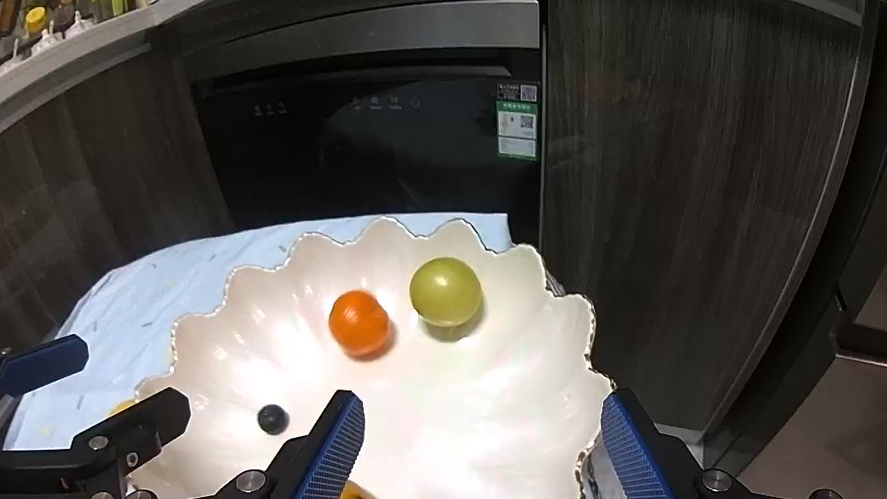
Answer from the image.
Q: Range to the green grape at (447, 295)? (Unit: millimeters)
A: 275 mm
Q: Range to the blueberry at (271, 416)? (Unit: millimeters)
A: 243 mm
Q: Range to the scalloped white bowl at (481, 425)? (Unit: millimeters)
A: 246 mm
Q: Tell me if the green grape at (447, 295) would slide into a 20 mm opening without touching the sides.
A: no
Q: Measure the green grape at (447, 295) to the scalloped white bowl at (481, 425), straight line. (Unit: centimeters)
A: 9 cm
